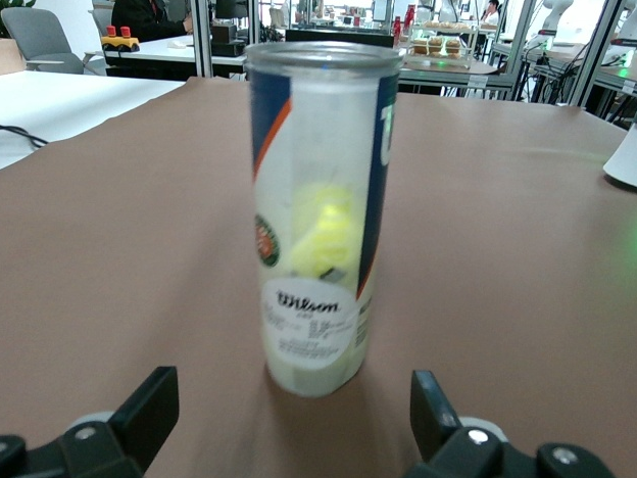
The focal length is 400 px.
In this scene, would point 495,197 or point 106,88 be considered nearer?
point 495,197

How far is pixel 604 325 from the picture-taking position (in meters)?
0.344

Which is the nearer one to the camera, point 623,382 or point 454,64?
point 623,382

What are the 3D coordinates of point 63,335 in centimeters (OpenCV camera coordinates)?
(-19.6, 7.4, 30.3)

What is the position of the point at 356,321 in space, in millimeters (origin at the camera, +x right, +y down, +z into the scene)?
(23, 50, 241)

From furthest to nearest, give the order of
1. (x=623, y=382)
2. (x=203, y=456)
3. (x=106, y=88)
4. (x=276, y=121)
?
(x=106, y=88)
(x=623, y=382)
(x=203, y=456)
(x=276, y=121)

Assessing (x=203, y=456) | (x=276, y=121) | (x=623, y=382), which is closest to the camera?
(x=276, y=121)

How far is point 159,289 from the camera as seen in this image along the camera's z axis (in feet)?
1.173

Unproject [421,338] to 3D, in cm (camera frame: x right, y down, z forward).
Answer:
(8.3, 8.1, 32.0)

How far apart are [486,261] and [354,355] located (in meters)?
0.235

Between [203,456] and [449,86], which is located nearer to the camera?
[203,456]

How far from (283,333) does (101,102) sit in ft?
3.146

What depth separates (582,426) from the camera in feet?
0.841

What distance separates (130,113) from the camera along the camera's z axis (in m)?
0.870

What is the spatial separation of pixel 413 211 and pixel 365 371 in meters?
0.283

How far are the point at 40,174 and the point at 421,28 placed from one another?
6.602 feet

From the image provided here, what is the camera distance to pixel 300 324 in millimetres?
229

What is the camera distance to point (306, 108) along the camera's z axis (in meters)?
0.162

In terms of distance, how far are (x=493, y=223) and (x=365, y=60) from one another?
16.06 inches

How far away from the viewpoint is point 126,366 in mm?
280

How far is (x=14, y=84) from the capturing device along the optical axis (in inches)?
42.70

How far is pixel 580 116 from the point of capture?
1.068 m

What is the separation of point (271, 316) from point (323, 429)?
0.080 m
